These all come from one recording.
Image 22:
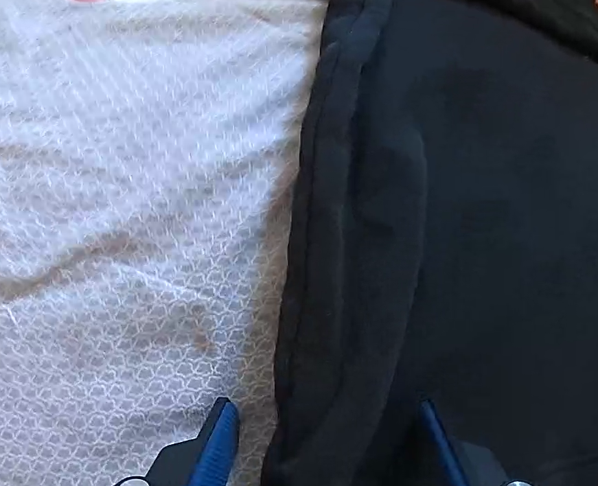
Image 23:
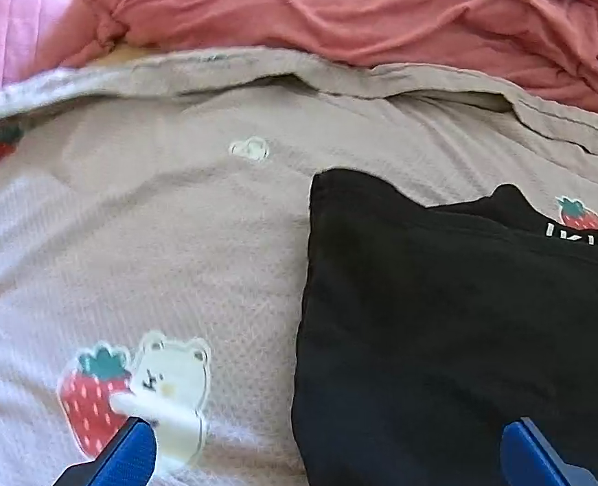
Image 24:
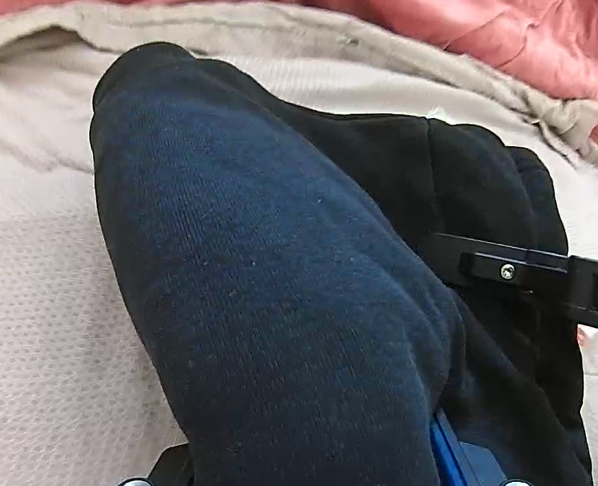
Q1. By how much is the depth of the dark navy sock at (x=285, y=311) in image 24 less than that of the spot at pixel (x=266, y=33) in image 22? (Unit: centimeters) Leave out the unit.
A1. 7.8

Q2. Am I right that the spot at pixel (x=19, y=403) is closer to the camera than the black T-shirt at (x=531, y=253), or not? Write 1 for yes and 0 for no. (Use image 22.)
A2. 1

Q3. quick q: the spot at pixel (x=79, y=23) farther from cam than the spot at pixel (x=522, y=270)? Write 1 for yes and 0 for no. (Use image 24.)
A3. 1

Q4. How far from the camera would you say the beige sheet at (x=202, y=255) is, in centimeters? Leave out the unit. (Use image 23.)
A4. 27.0

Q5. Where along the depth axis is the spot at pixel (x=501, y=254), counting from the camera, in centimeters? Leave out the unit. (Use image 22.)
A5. 13.5

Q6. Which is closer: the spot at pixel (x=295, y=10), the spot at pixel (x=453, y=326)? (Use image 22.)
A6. spot at pixel (x=453, y=326)

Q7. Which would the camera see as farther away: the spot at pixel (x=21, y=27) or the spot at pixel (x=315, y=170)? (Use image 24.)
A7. spot at pixel (x=21, y=27)

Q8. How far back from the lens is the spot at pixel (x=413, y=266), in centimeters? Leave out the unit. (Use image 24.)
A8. 11.8

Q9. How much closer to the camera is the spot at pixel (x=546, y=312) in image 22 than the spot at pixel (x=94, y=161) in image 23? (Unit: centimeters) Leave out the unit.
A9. 19.1

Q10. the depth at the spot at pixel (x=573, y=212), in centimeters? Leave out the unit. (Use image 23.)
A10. 33.2

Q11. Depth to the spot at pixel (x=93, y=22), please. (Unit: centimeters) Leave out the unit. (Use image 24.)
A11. 29.3

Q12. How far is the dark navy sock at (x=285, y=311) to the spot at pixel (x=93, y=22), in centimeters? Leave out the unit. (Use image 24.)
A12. 33.8

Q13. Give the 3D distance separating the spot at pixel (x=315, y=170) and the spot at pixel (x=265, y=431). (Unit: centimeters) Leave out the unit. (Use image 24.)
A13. 8.1

